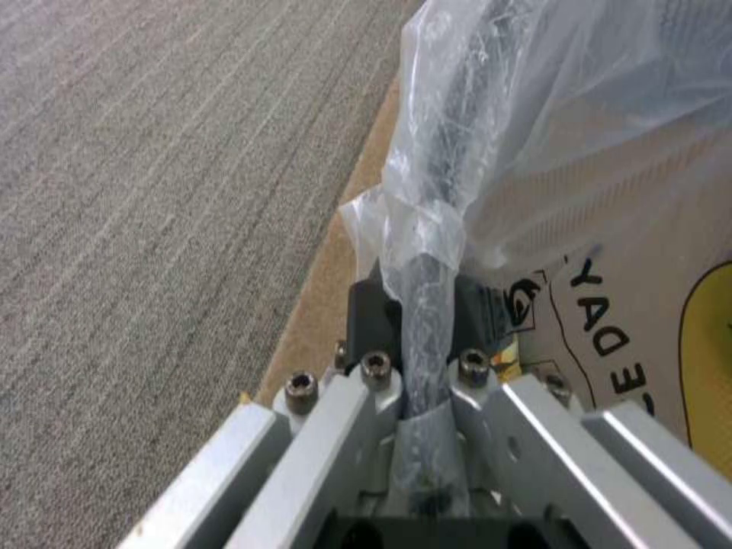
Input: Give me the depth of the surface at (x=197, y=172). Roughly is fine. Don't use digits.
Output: fifty-six centimetres
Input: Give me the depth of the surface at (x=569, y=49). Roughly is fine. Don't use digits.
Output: fourteen centimetres
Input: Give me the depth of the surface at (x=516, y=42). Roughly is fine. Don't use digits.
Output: twelve centimetres
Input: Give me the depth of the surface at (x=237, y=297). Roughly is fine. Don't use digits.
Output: forty-six centimetres
